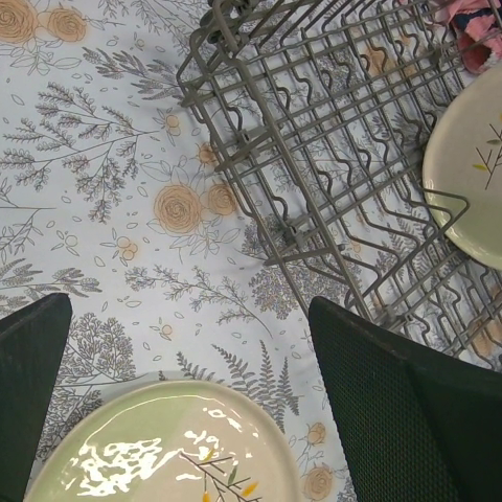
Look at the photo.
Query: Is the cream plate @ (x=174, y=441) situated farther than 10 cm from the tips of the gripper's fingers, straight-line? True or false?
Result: true
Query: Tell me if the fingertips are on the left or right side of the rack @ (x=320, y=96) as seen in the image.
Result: left
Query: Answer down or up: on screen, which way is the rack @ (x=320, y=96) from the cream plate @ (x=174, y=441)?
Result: up
